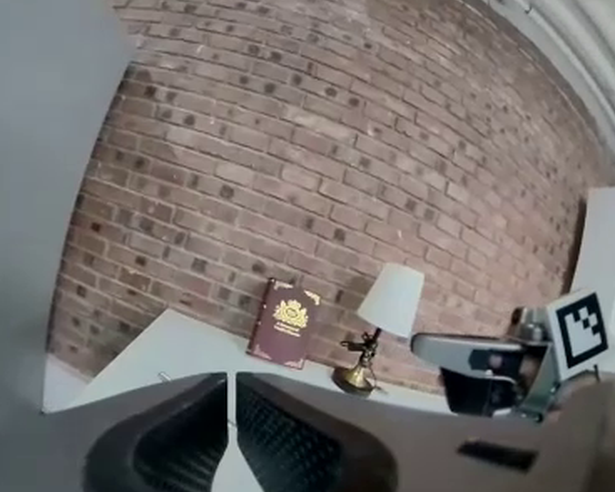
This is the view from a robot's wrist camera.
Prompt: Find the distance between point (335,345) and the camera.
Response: 32 in.

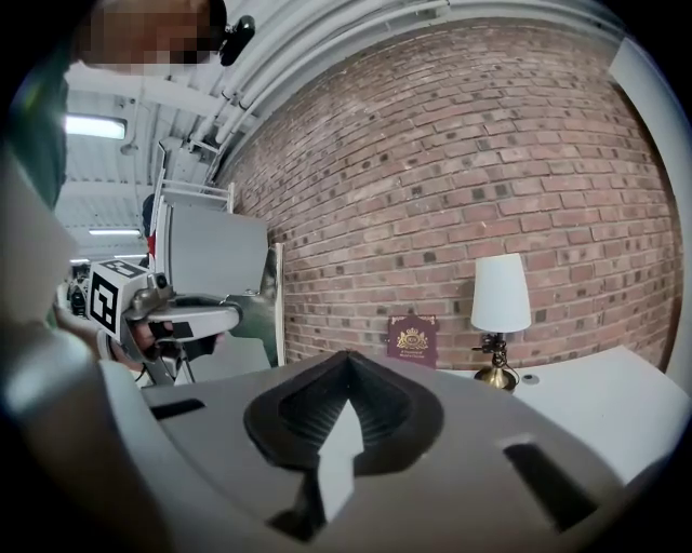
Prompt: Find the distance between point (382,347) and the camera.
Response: 24 in.

